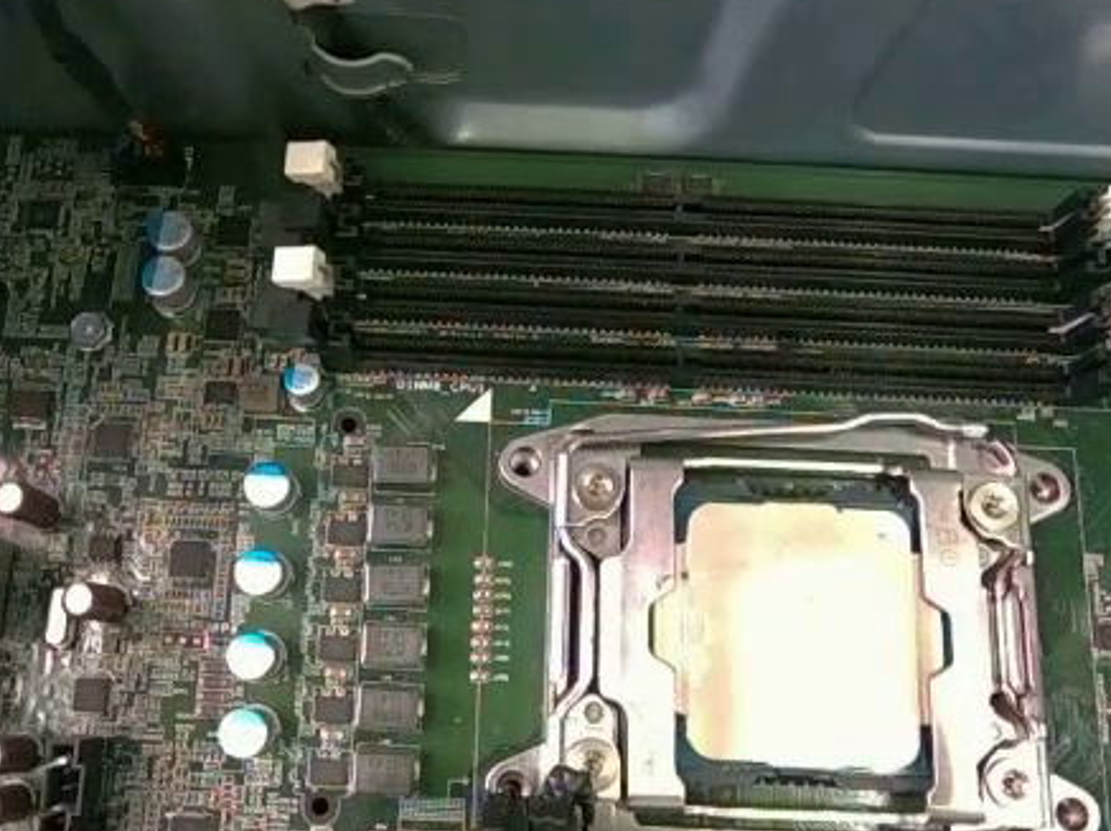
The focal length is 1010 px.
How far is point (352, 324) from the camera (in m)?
0.18
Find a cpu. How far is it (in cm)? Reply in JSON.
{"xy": [797, 623], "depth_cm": 16.9}
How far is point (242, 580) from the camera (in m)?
0.17
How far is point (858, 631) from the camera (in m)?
0.17
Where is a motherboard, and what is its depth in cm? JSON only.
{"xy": [166, 585], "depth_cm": 17.9}
